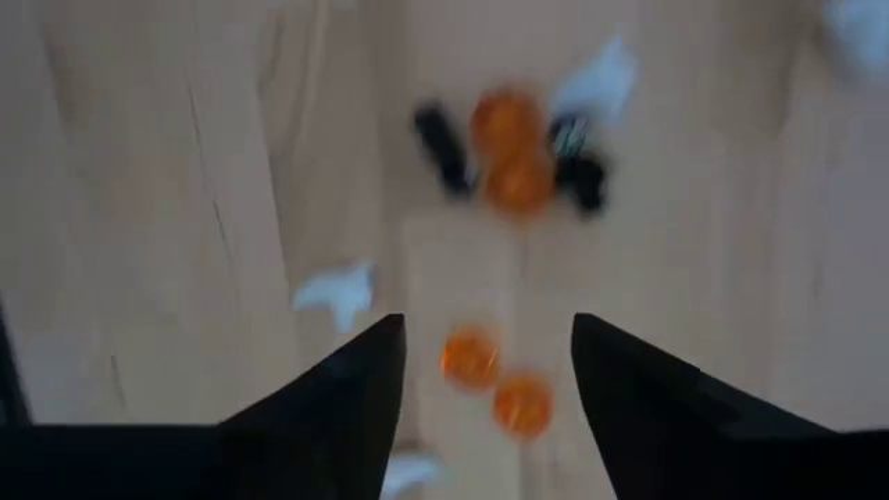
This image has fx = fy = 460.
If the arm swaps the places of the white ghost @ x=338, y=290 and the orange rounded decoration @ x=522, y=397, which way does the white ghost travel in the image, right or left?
right

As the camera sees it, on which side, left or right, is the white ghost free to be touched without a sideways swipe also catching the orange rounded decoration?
left

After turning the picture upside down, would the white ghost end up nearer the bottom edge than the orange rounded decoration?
yes

